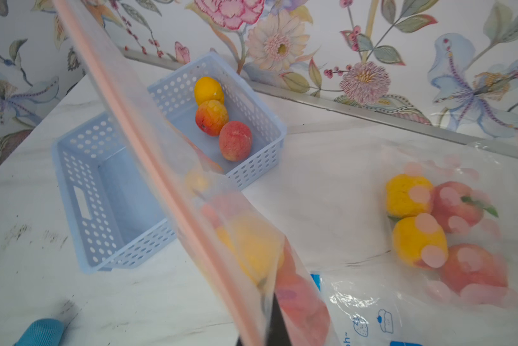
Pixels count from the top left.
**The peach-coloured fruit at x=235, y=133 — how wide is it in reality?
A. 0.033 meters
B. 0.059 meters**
B. 0.059 meters

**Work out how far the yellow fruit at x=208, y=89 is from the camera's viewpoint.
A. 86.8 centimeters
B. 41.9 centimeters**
B. 41.9 centimeters

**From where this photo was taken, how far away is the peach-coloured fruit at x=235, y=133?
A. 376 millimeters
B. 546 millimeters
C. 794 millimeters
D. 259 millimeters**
A. 376 millimeters

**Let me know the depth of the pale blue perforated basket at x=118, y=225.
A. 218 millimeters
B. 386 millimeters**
B. 386 millimeters

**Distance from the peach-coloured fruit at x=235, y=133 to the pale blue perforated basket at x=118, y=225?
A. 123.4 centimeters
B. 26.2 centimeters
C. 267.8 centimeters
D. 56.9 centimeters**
B. 26.2 centimeters

